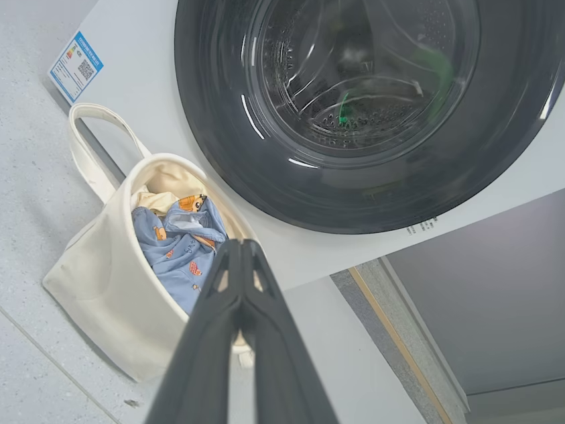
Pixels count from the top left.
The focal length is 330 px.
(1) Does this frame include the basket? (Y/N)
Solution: Y
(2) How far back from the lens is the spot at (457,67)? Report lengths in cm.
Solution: ~43.6 cm
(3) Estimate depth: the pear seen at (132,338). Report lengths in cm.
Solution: I can't find the pear in this picture.
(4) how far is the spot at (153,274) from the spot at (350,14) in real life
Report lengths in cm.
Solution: ~43.3 cm
